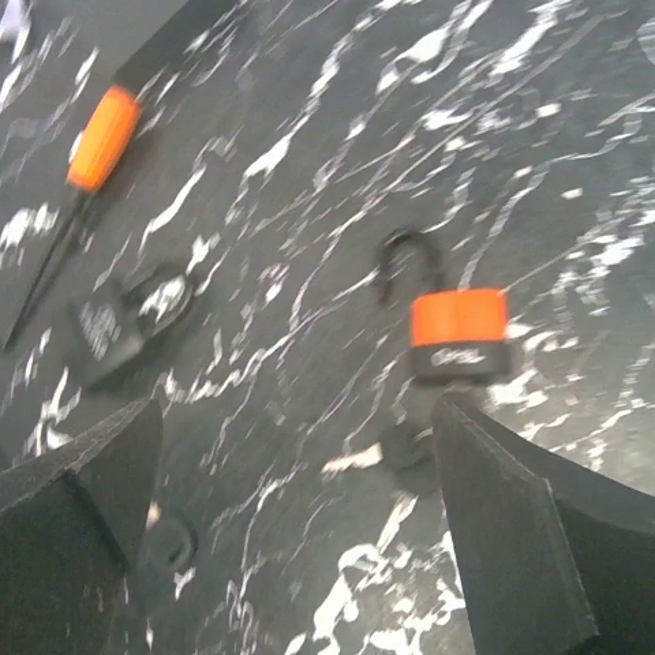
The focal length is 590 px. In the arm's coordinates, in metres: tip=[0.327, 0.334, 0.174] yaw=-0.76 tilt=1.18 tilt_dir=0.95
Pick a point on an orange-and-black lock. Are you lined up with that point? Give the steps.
Orange-and-black lock: at (459, 317)
Where the gripper would land, going straight down: (389, 451)
Gap right in the image: about 0.040 m
Gap up in the image: about 0.057 m
Image right, in the arm's axes = (cos(yaw), sin(yaw)) = (cos(-0.76), sin(-0.76)) = (0.725, -0.689)
Image up, in the arm's axes = (-sin(yaw), cos(yaw)) = (0.689, 0.725)
Move = gap right * image right + gap up * image up = 0.040 * (0.725, -0.689) + 0.057 * (0.689, 0.725) = (0.068, 0.014) m
Goal = tip + move = (0.327, 0.334) + (0.068, 0.014) = (0.395, 0.348) m
Length of the move = sqrt(0.068^2 + 0.014^2) = 0.069 m
Lined up (within 0.02 m)? 0.069 >= 0.02, so no
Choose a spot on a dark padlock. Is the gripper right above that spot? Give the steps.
Dark padlock: at (128, 313)
Where the gripper would land, going straight down: (389, 451)
Gap right in the image: about -0.141 m
Gap up in the image: about 0.080 m
Image right, in the arm's axes = (cos(yaw), sin(yaw)) = (cos(-0.76), sin(-0.76)) = (0.725, -0.689)
Image up, in the arm's axes = (-sin(yaw), cos(yaw)) = (0.689, 0.725)
Move = gap right * image right + gap up * image up = -0.141 * (0.725, -0.689) + 0.080 * (0.689, 0.725) = (-0.047, 0.155) m
Goal = tip + move = (0.327, 0.334) + (-0.047, 0.155) = (0.280, 0.489) m
Length of the move = sqrt((-0.047)^2 + 0.155^2) = 0.162 m
Lined up (within 0.02 m)? 0.162 >= 0.02, so no
